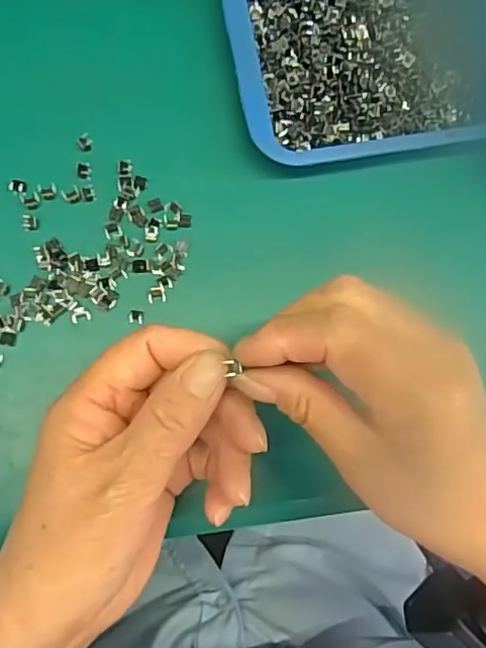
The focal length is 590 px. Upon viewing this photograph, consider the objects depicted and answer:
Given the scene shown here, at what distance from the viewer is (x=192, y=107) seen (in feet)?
1.054

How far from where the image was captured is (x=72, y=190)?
1.016 ft

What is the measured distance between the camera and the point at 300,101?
0.312m

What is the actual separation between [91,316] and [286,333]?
0.136 m

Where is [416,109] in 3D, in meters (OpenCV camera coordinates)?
(0.096, -0.118, 0.322)

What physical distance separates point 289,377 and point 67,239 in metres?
0.156

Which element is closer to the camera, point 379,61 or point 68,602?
point 68,602

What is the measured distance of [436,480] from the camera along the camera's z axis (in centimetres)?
19.5

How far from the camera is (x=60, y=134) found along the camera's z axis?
31.3cm

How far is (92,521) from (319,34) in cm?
26.5

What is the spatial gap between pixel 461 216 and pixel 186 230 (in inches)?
5.90

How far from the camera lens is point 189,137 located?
1.044 feet

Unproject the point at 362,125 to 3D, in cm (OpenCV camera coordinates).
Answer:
(6.5, -10.7, 31.8)

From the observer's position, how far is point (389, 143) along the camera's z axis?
31.4 centimetres

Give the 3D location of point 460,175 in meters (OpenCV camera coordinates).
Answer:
(0.119, -0.081, 0.317)

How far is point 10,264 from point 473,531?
0.798 ft

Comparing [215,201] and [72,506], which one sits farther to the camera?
[215,201]

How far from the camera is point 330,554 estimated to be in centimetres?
43.6

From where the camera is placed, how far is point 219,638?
1.172ft

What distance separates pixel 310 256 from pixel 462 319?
0.300 ft

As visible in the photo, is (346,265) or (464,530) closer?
(464,530)
